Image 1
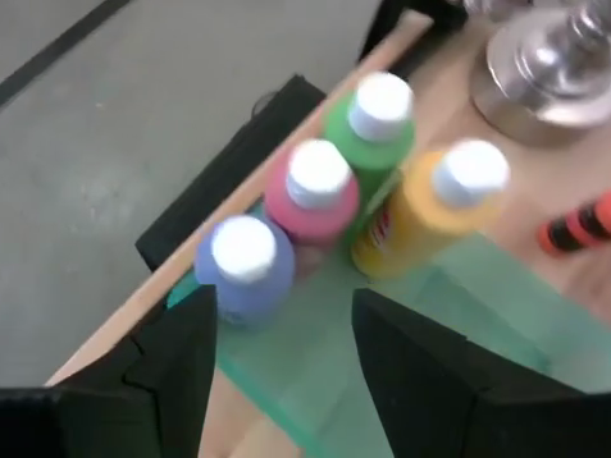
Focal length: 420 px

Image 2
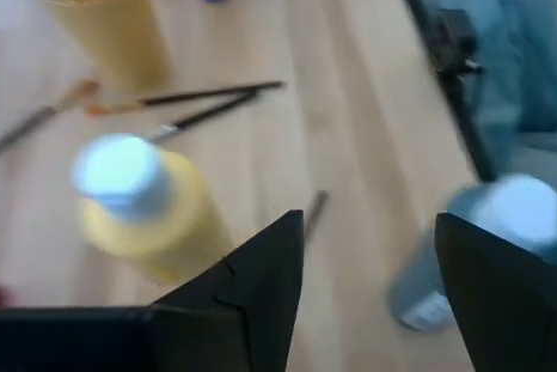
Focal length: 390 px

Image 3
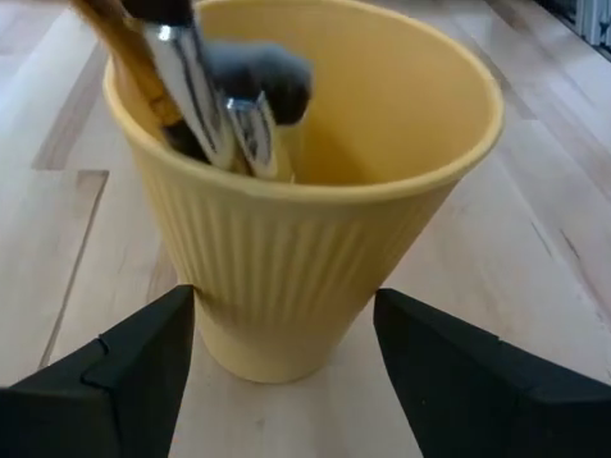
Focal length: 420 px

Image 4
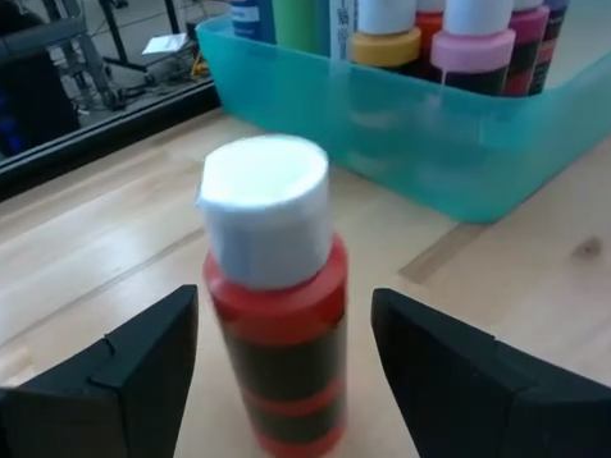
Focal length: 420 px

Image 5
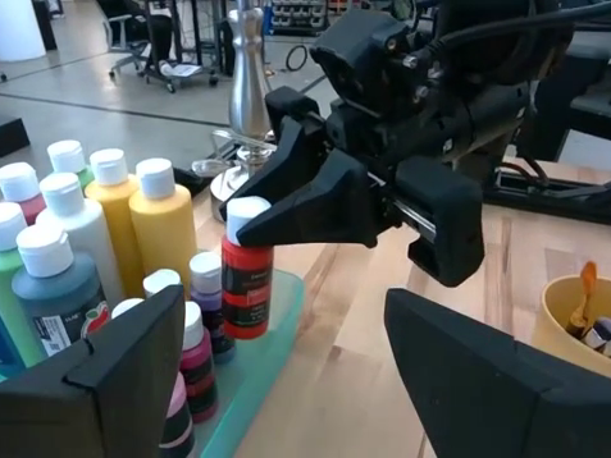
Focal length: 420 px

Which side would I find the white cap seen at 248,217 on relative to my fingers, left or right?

left

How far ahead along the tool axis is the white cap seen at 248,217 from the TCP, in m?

0.132

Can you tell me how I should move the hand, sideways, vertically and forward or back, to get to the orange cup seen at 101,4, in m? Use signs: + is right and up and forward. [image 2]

-0.170, 0.066, 0.183

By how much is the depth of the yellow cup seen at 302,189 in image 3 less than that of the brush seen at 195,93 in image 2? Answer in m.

0.289

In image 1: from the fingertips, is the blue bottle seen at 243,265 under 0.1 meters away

yep

